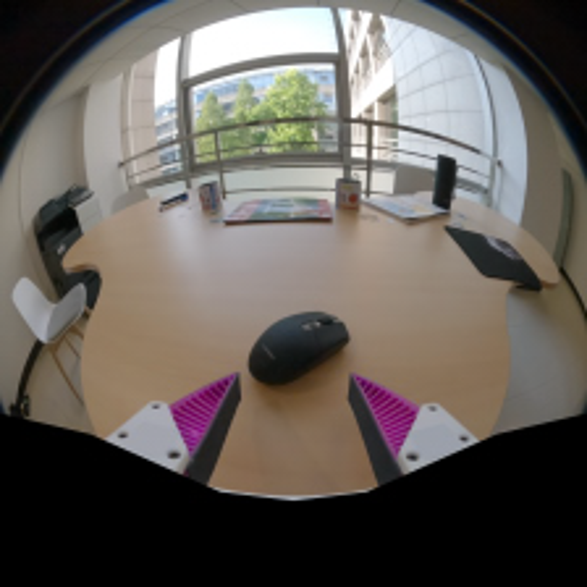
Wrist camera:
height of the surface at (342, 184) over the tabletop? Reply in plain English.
Its height is 0.076 m.
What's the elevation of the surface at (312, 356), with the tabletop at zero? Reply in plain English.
It's 0.026 m up.
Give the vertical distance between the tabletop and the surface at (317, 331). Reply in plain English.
It's 0.032 m up.
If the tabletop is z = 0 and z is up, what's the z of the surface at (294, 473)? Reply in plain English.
It's 0.000 m up.
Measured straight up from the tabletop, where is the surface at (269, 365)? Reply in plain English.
It's 0.027 m up.
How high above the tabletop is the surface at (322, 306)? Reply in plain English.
It's 0.000 m up.
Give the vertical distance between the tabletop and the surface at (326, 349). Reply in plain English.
Its height is 0.023 m.
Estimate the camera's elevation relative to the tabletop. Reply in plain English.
It's 0.201 m up.
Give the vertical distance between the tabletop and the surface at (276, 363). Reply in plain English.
It's 0.028 m up.
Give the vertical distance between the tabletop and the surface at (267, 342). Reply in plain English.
It's 0.036 m up.
